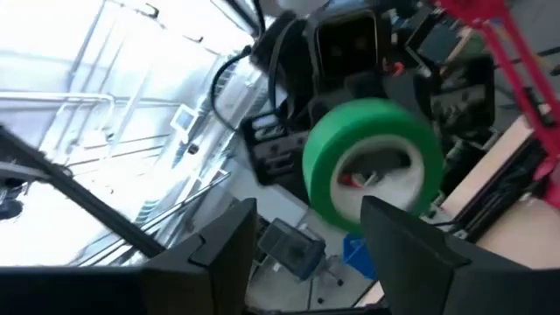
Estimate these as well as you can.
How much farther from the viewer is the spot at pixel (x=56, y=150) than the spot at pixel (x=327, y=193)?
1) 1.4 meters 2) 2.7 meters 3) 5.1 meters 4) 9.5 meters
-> 2
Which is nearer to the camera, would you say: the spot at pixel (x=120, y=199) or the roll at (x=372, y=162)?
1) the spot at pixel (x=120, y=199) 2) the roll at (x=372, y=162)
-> 2
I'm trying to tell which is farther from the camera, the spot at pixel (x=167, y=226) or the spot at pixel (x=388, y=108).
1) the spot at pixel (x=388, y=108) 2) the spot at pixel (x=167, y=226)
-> 2
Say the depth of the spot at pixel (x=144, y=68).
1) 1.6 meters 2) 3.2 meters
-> 2
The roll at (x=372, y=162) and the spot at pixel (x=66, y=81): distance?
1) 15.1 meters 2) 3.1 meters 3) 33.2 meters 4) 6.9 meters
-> 2
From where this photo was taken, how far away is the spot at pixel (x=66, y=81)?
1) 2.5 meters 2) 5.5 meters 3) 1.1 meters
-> 1
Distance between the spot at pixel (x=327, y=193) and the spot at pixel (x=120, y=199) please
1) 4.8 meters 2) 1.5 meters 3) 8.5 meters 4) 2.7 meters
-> 1
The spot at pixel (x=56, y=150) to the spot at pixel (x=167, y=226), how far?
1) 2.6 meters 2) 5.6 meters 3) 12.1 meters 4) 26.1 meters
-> 1
